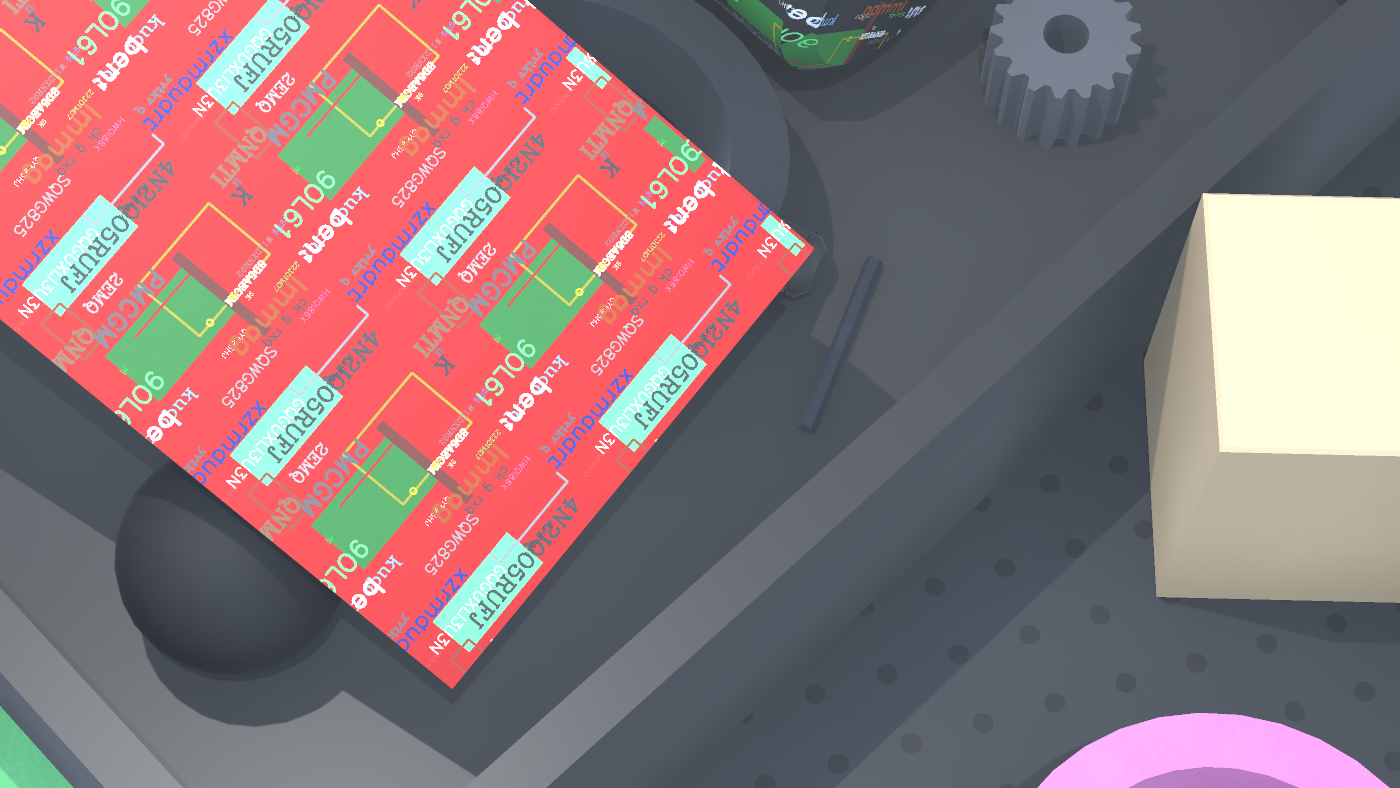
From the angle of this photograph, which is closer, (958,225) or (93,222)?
(93,222)

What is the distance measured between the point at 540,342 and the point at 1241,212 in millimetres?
154

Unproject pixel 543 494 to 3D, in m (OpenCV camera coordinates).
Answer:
(-0.033, 0.021, 0.593)

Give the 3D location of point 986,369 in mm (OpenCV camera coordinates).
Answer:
(61, -5, 595)

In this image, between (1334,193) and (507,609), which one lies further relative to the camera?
(1334,193)

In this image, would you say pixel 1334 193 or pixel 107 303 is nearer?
pixel 107 303

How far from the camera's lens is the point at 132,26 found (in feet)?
1.900

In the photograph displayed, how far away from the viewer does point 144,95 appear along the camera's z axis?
1.901 ft

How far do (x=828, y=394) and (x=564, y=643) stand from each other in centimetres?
8.9

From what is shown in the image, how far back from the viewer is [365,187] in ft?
1.926

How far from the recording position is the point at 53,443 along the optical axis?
26.12 inches

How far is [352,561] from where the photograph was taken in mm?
586

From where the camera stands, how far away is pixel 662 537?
2.149 feet

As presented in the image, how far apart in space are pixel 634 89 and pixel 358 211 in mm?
119

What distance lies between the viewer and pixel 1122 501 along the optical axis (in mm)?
664

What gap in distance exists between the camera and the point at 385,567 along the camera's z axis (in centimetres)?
58.7

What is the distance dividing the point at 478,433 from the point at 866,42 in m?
0.163
